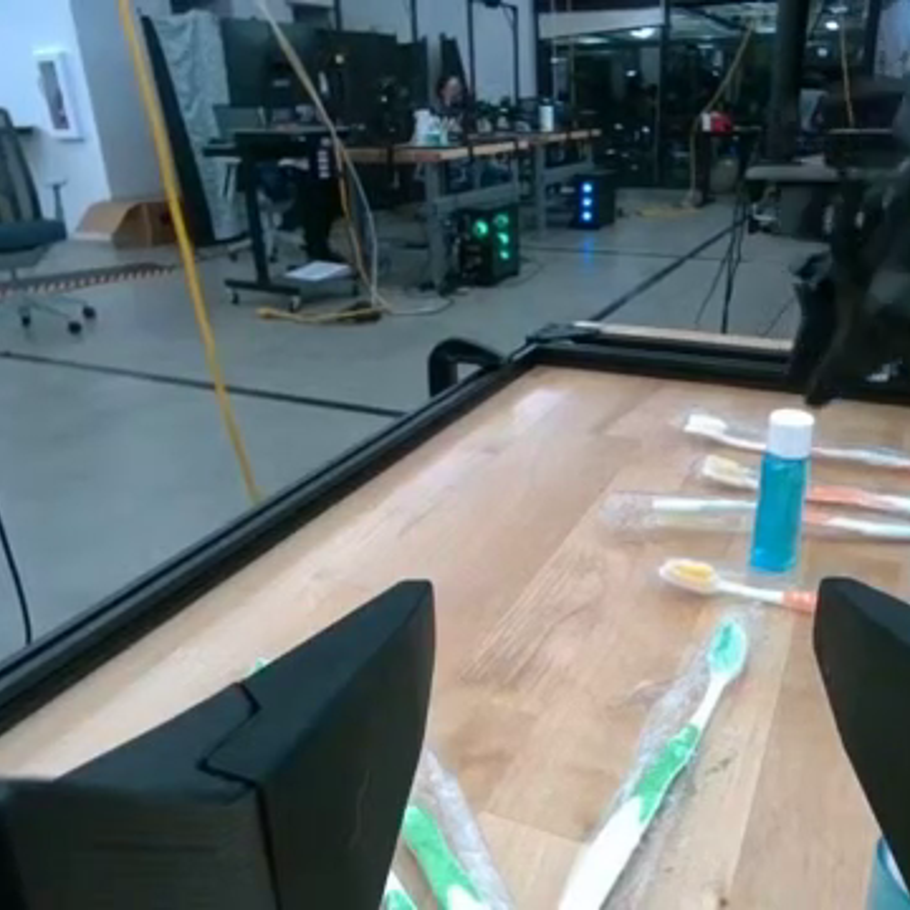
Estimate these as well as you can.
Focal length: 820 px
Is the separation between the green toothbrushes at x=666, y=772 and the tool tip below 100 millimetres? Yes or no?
No.

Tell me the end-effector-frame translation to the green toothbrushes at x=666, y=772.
Right by 37 millimetres; down by 169 millimetres; forward by 165 millimetres.

